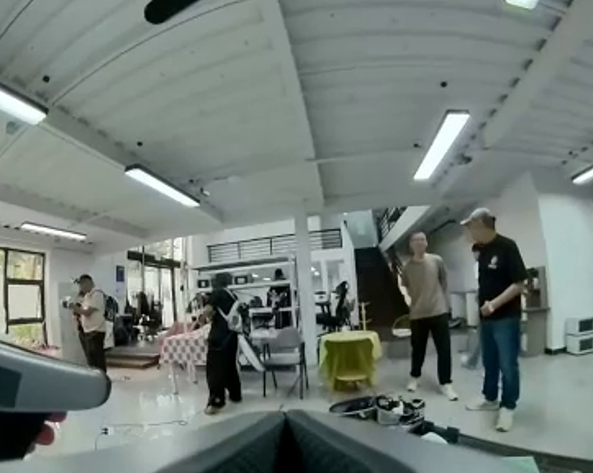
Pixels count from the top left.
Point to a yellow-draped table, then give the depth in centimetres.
(353,360), 244 cm

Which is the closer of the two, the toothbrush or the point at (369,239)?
This photo doesn't show any toothbrush.

